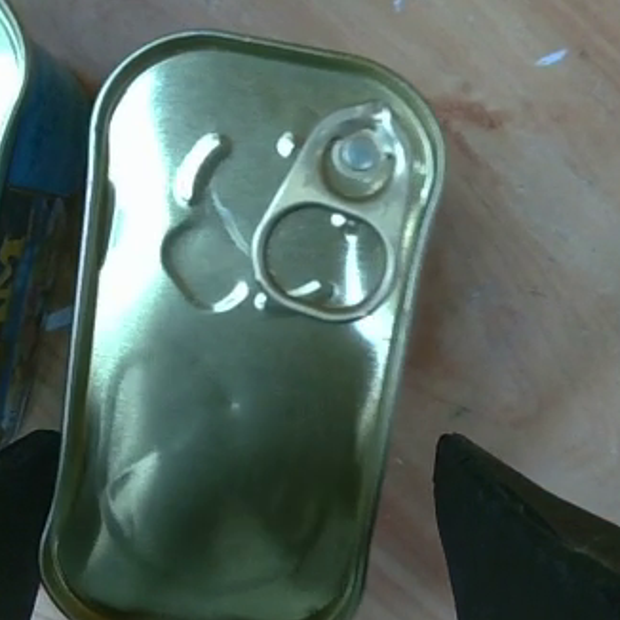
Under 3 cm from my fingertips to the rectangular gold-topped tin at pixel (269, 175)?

No.

